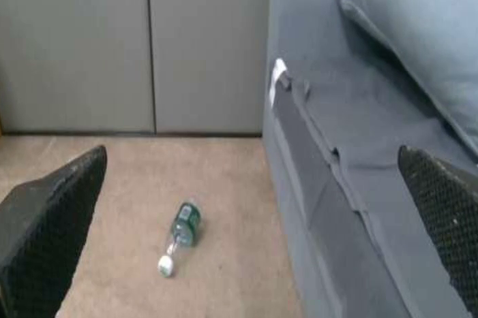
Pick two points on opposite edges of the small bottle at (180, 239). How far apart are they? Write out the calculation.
Actual size ≈ 6.6 cm
Edges: (168, 235), (194, 244)
Apparent size = sqrt((194 - 168)^2 + (244 - 235)^2) = 28 px
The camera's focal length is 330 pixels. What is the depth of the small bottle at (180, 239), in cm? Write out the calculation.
Distance = focal length * actual size / apparent size = 330 * 6.6 / 28 = 77.8 cm
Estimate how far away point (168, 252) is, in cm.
72.9
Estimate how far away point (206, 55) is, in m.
1.149
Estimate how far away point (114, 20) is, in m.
1.109
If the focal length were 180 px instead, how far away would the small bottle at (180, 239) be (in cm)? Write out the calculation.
Distance = focal length * actual size / apparent size = 180 * 6.6 / 28 = 42.4 cm
